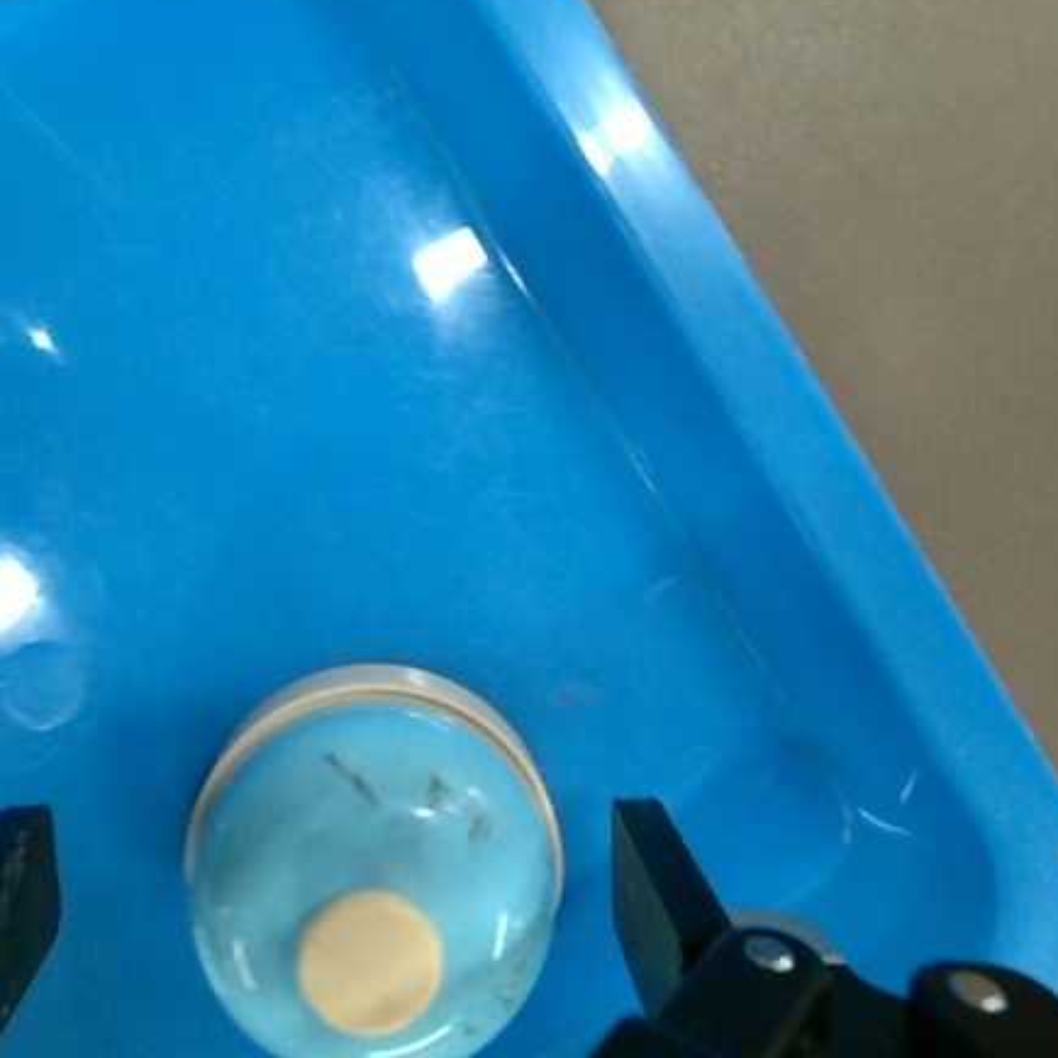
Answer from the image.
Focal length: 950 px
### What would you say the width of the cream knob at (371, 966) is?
2.1 centimetres.

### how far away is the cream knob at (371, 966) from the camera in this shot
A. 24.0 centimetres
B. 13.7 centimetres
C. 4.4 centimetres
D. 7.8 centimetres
B.

